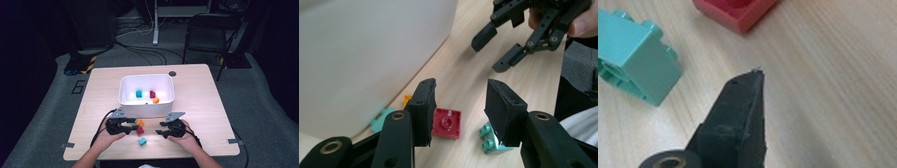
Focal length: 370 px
> distance camera the spot at pixel (786, 29)
a: 17.5cm
b: 9.1cm
a
> Along the viewing direction, how far away is the spot at pixel (865, 2)?
a: 17.3cm
b: 9.4cm
a
> What's farther from the viewpoint: the spot at pixel (805, 98) or the spot at pixel (662, 6)?
a: the spot at pixel (662, 6)
b: the spot at pixel (805, 98)
a
> The spot at pixel (634, 124) — depth?
a: 16.6cm
b: 38.7cm
c: 10.9cm
d: 25.3cm
a
> Need depth of the spot at pixel (844, 67) from the camera.
a: 23.4cm
b: 10.6cm
c: 15.7cm
d: 7.1cm
c
> Depth of the spot at pixel (746, 40) from the viewer?
a: 17.7cm
b: 52.1cm
c: 30.3cm
d: 89.4cm
a
